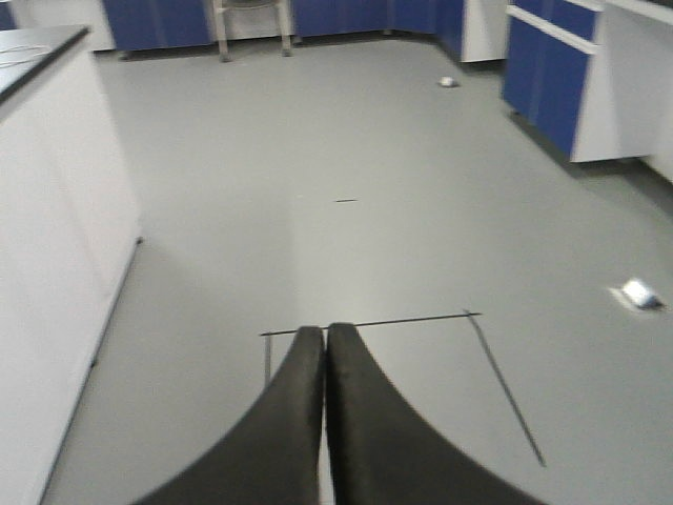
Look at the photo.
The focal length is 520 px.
(1) The spot at pixel column 504, row 396 nearer to the lens than the spot at pixel column 222, row 217? (yes/no)
Solution: Yes
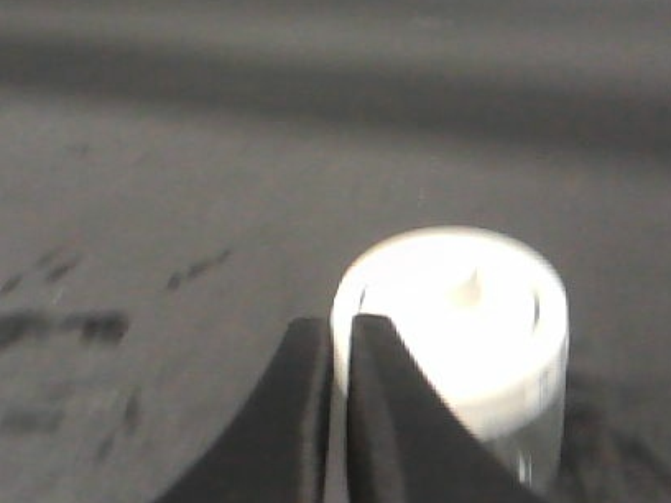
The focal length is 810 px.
(2) The spot at pixel column 612, row 410 nearer to the lens than the spot at pixel column 117, row 166? (yes/no)
Solution: Yes
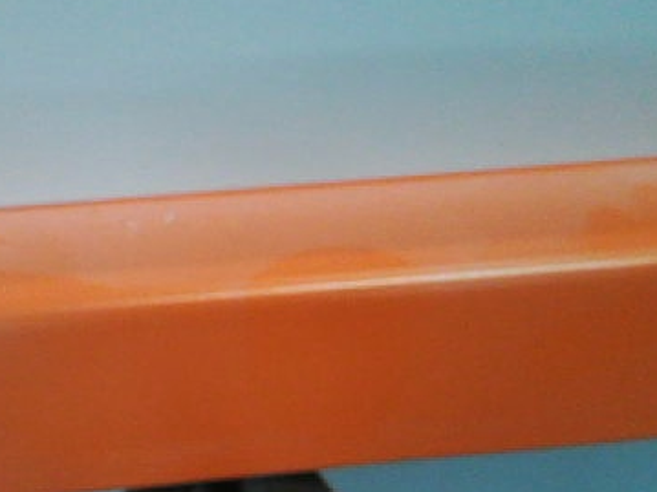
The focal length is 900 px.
(3) The spot at pixel column 176, row 328 nearer to the lens than the spot at pixel column 473, row 192? (yes/no)
Solution: Yes
